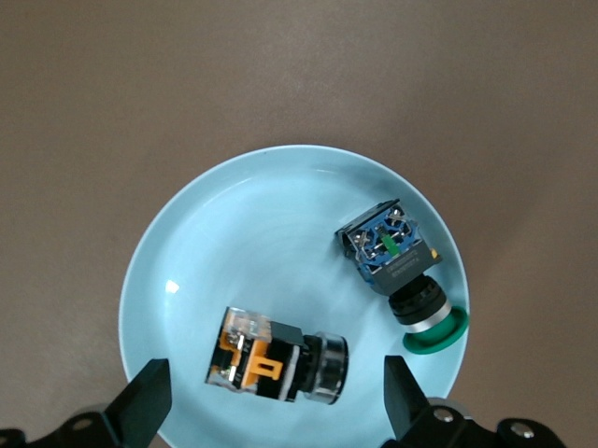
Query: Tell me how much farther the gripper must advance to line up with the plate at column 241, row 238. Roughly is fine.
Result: 4 cm
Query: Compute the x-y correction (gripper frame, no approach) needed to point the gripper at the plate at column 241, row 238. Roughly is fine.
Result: left 2 cm and up 5 cm
